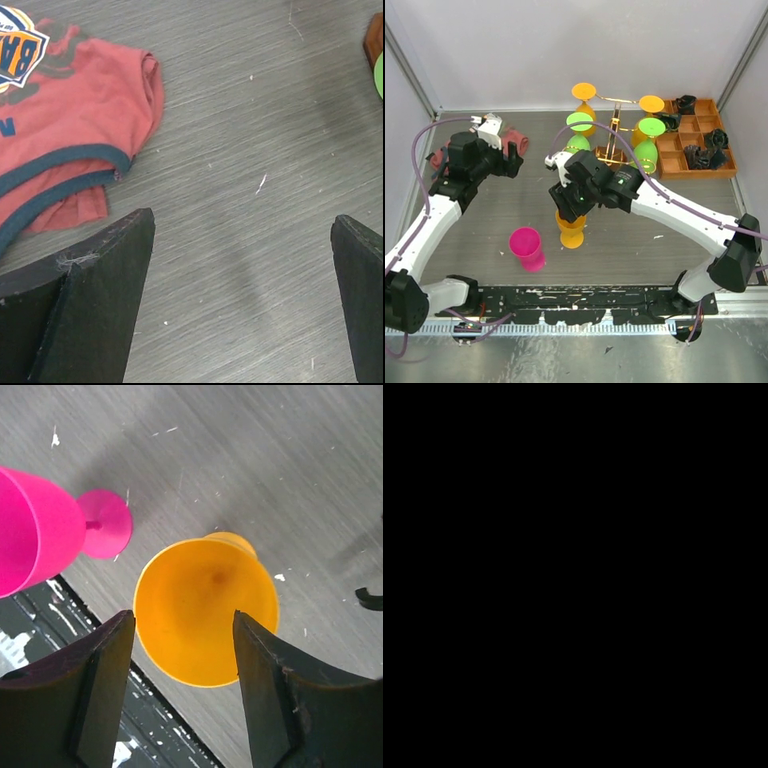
Query: Distance the end effector must still advance to come level with the red shirt at (50,128) (cm)?
Result: 17.5 cm
Query: what's the side-to-side gap from the fingers to the red shirt at (50,128)
Use cm.
Result: 18.7 cm left
